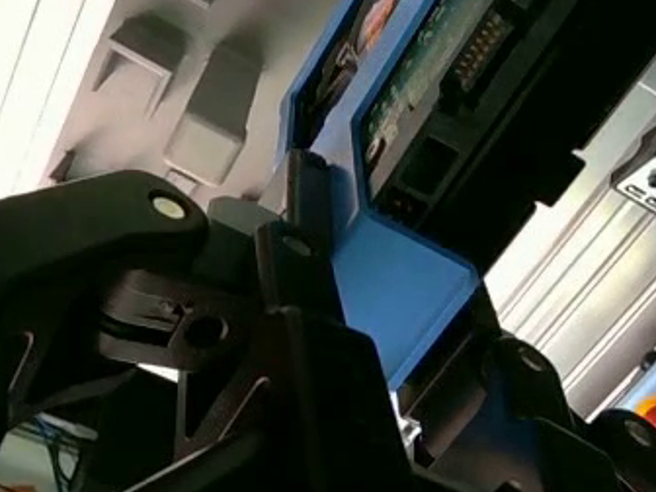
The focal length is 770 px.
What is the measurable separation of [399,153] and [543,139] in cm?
2.4

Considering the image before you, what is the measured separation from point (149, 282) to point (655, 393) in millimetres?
505

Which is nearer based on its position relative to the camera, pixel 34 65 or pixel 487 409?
pixel 487 409

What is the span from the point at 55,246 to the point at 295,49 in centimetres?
38.0

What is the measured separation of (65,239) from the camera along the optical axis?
0.309 feet

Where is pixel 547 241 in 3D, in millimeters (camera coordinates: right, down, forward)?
(148, -3, 525)

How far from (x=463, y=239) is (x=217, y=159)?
0.219 metres

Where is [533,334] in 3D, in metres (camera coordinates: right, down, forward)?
(0.150, 0.065, 0.561)

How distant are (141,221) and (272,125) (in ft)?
1.242

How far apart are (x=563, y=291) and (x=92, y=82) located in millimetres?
341

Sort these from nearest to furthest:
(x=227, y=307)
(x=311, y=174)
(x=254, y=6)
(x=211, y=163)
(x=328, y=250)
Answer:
(x=227, y=307), (x=328, y=250), (x=311, y=174), (x=211, y=163), (x=254, y=6)

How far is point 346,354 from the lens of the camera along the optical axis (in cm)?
9.4

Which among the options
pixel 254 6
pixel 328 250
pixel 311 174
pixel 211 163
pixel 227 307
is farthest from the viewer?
pixel 254 6

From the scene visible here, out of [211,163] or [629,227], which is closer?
[211,163]

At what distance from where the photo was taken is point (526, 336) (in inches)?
22.14

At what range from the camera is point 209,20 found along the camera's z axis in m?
0.447

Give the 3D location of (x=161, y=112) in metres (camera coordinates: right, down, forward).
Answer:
(-0.101, -0.080, 0.471)

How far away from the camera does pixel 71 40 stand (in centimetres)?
46.1

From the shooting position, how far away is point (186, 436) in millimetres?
104

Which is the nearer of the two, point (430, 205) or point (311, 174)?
point (430, 205)

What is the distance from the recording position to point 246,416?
3.73 inches

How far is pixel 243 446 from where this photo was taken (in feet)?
0.274

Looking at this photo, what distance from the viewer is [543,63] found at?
12.3 cm
